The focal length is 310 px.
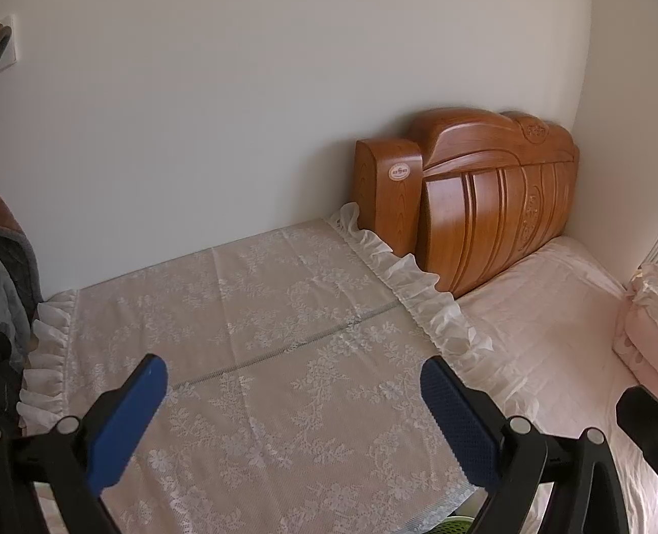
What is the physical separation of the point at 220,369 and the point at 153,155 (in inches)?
14.53

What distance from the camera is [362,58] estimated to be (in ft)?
1.721

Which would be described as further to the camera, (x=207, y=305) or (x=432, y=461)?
(x=207, y=305)

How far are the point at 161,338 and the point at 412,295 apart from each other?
1.378 ft

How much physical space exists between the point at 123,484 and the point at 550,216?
1565 millimetres

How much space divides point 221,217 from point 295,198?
161 mm

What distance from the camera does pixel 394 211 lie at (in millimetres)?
649

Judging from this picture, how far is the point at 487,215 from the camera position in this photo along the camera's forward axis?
806 millimetres

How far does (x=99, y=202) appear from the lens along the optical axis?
1.419ft

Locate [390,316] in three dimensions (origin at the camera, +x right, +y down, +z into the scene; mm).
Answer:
(101, 79, 498)

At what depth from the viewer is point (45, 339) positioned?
36.6cm

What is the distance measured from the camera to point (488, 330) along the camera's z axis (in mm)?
877

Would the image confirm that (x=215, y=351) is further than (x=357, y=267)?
No

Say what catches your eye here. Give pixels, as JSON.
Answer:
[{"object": "lace-covered desk", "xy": [258, 352]}]

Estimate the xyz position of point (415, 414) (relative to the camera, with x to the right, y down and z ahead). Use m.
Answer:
(0.120, 0.194, 0.373)

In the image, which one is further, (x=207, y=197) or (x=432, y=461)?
(x=207, y=197)

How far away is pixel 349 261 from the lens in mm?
594

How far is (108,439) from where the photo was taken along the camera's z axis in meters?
0.059
